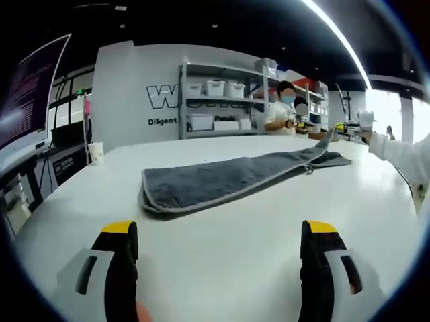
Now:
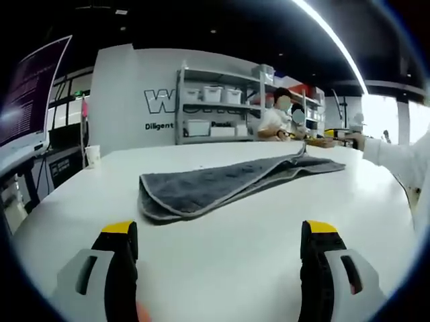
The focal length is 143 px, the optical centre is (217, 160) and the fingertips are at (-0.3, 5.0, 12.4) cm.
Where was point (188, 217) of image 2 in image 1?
[190, 212]
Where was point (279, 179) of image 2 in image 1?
[283, 173]
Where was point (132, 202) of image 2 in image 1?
[134, 197]
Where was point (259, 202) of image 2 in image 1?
[263, 197]
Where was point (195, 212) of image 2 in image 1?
[197, 207]
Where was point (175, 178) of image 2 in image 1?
[177, 172]
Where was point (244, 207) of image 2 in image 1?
[247, 202]
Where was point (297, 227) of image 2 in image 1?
[299, 225]
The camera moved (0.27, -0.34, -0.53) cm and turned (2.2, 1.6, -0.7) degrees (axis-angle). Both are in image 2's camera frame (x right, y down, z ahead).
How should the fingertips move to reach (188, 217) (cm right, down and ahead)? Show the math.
Match in image 1: (190, 212)
Lens distortion: small
Without the rotation = (190, 212) rotated by (-2.2, -1.6, 0.7) degrees = (185, 218)
Parallax in x = 185 - 188 = -3 px, too small to triangulate
Depth by eye ≈ 19.8 cm
Right of the camera ≈ -4.4 cm
Down from the camera ≈ 8.4 cm
Offset = (right, down, depth) - fingertips = (-4.4, 8.4, 19.8) - (-0.3, 5.0, 12.4) = (-4.1, 3.4, 7.4) cm
Between the fingers? no
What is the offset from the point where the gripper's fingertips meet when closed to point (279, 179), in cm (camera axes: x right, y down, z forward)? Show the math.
Match in image 1: (283, 173)
Lens distortion: small
Without the rotation = (283, 173) rotated by (-2.2, -1.6, 0.7) degrees = (278, 179)
Parallax in x = 278 - 279 = -1 px, too small to triangulate
Depth by eye ≈ 31.2 cm
Right of the camera ≈ 14.4 cm
Down from the camera ≈ 4.4 cm
Offset = (right, down, depth) - fingertips = (14.4, 4.4, 31.2) - (-0.3, 5.0, 12.4) = (14.7, -0.6, 18.8) cm
Between the fingers? no
